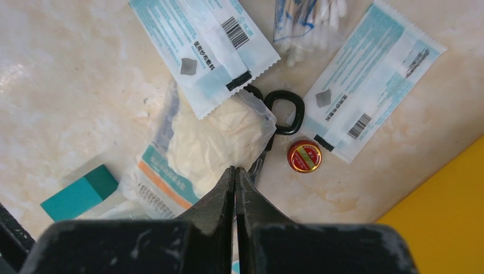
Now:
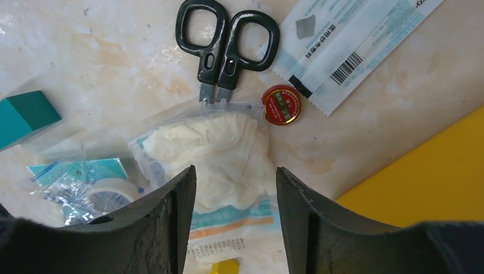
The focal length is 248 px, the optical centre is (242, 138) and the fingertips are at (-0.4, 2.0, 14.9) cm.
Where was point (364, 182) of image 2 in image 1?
[387, 215]
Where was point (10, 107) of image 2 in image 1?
[87, 183]
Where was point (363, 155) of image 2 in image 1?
[381, 192]
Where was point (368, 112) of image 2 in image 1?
[381, 157]
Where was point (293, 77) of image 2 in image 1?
[317, 136]
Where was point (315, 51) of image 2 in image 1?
[333, 115]
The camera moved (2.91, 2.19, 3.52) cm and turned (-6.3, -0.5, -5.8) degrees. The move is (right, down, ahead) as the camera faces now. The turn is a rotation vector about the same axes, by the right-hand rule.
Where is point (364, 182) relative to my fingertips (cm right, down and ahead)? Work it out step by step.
Same point in image 1: (387, 215)
Lens distortion: small
With the camera's turn undone = (387, 215) rotated by (6.3, 0.5, 5.8) degrees = (378, 200)
Parallax in y = 200 - 182 = 18 px
Pixels from centre = 200 - 138 = 62 px
Depth = (focal length * move down - pixels from centre * move ahead) / parallax = (248 * 2.19 - 62 * 3.52) / 18 = (543.12 - 218.24) / 18 = 324.88 / 18 = 18.0 cm
Right of the camera: about 9.0 cm
Down from the camera: about 3.3 cm
Offset = (right, down, depth) - fingertips = (9.0, 3.3, 18.0) - (-0.4, 2.0, 14.9) = (9.4, 1.3, 3.1) cm
Is that point where the fingertips would close? no
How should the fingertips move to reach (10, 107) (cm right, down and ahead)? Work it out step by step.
Same point in image 1: (87, 183)
Lens distortion: small
With the camera's turn undone = (87, 183) rotated by (6.3, 0.5, 5.8) degrees = (89, 140)
Parallax in x = 89 - 10 = 79 px
Pixels from centre = 89 - 242 = -153 px
Depth = (focal length * move right - pixels from centre * move ahead) / parallax = (248 * 2.91 - (-153) * 3.52) / 79 = (721.68 - (-538.56)) / 79 = 1260.24 / 79 = 16.0 cm
Right of the camera: about -15.2 cm
Down from the camera: about -2.1 cm
Offset = (right, down, depth) - fingertips = (-15.2, -2.1, 16.0) - (-0.4, 2.0, 14.9) = (-14.8, -4.1, 1.1) cm
Is that point where the fingertips would close? no
